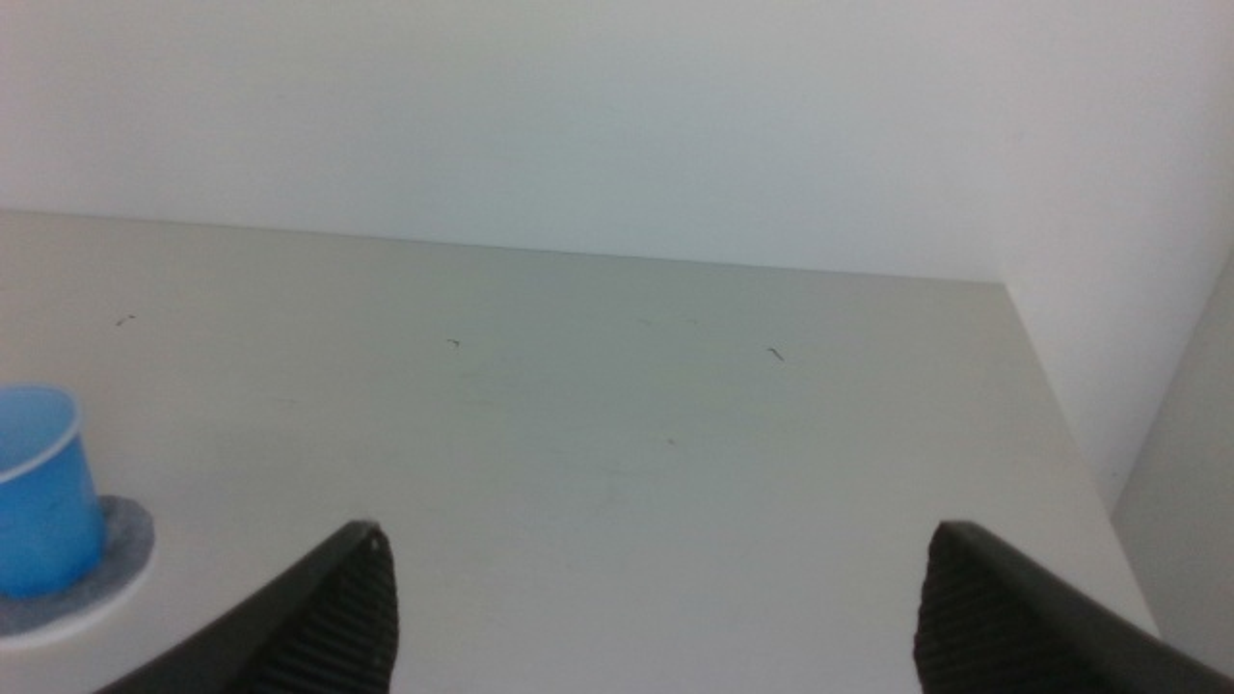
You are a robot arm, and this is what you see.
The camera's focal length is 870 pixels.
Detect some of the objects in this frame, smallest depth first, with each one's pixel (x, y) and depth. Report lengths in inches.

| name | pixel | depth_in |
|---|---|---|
| blue plastic cup | [53, 531] | 14.9 |
| gray round coaster | [130, 529] | 16.7 |

